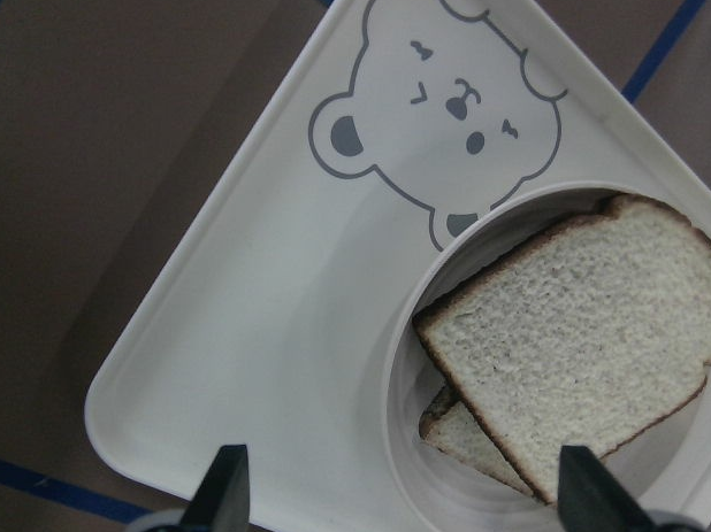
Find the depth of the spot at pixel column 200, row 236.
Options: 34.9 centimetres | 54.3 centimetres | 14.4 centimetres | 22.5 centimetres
22.5 centimetres

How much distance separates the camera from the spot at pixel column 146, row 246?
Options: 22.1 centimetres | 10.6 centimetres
22.1 centimetres

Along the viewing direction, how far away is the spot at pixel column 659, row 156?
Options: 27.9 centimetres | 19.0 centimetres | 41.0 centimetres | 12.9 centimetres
27.9 centimetres

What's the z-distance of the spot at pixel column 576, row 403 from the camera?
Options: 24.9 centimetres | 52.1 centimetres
24.9 centimetres

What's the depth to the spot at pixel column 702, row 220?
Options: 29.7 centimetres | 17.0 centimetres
29.7 centimetres

